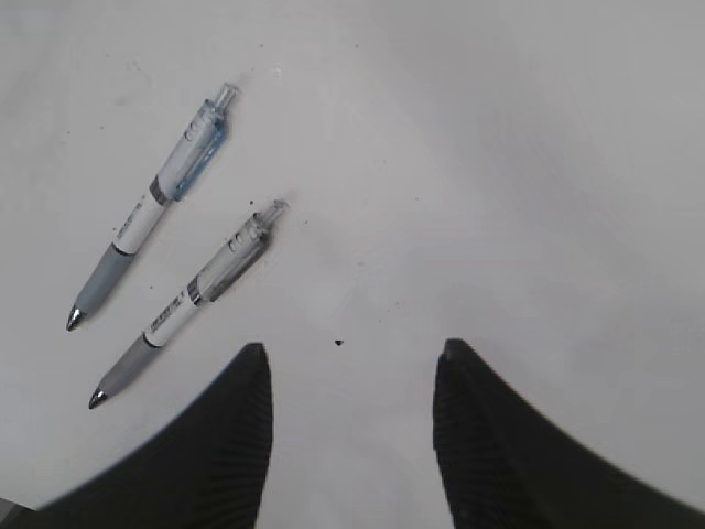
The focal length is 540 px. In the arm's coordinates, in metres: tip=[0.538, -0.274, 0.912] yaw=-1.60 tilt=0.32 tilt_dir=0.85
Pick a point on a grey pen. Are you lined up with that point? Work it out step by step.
Grey pen: at (204, 135)
Going straight down, the gripper lands at: (413, 241)
Error right in the image ≈ -0.098 m
Error up in the image ≈ 0.045 m
Image right, in the arm's axes = (cos(yaw), sin(yaw)) = (cos(-1.60), sin(-1.60)) = (-0.029, -1.000)
Image up, in the arm's axes = (-sin(yaw), cos(yaw)) = (1.000, -0.029)
Move = error right × image right + error up × image up = -0.098 × (-0.029, -1.000) + 0.045 × (1.000, -0.029) = (0.048, 0.097) m
Target = tip + move = (0.538, -0.274) + (0.048, 0.097) = (0.586, -0.177) m
Length of the move = √(0.048² + 0.097²) = 0.108 m
Lined up (within 0.02 m)? 0.108 ≥ 0.02, so no
